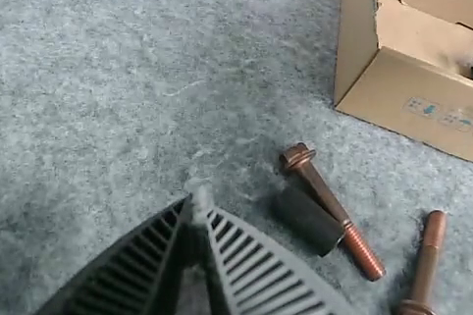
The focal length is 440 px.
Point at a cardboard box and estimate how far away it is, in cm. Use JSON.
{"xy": [424, 7], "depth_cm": 36.2}
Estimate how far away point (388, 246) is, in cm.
22.2
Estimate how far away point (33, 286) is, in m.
0.17
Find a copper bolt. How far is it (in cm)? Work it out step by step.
Position in the image: (295, 158)
Opposite edges: (289, 147), (385, 273)
Size in the image = sqrt((385 - 289)^2 + (273 - 147)^2) = 158 px
True size: about 7.5 cm
Distance from the camera = focal length * true size / size in the image = 440 * 7.5 / 158 = 20.9 cm
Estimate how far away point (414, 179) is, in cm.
25.5
